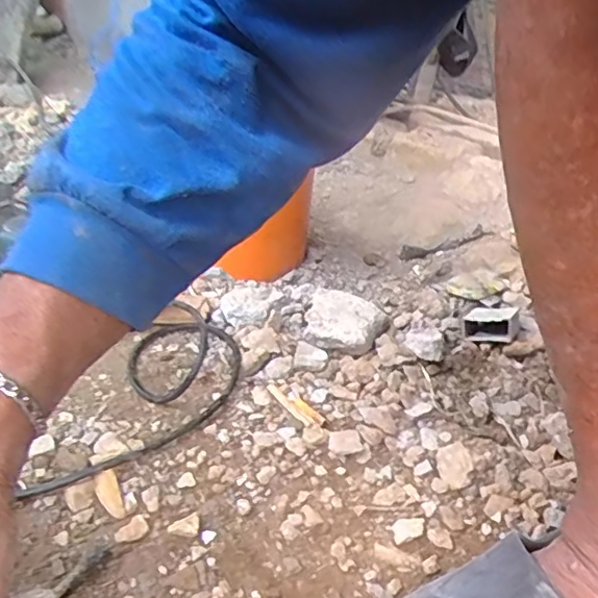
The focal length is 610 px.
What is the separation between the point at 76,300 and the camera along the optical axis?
25.1 cm

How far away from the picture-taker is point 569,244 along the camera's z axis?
22.7 centimetres

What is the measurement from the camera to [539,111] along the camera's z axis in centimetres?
20.5

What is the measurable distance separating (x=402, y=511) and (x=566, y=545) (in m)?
0.143

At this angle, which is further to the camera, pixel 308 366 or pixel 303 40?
pixel 308 366

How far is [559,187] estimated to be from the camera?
21.6 cm

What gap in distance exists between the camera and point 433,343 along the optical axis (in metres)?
0.590

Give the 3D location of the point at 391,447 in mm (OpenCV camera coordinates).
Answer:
(79, 127, 522)

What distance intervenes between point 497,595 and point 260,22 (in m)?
0.317

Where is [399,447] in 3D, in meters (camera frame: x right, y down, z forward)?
(0.086, 0.127, 0.519)

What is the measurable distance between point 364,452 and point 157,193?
33.0 cm

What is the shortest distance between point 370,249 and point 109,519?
522 millimetres

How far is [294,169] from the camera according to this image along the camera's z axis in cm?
29.9

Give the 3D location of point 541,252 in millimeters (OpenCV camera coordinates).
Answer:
(95, -18, 238)

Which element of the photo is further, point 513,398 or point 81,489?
point 513,398

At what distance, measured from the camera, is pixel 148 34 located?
27.0 centimetres

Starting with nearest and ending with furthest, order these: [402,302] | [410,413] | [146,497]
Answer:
[146,497]
[410,413]
[402,302]

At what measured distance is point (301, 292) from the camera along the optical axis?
717 mm

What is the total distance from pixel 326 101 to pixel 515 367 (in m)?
0.448

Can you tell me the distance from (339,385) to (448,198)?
46.6cm

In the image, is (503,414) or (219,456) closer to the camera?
(219,456)

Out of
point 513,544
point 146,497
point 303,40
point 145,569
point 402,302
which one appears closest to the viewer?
point 303,40

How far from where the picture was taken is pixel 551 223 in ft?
0.744
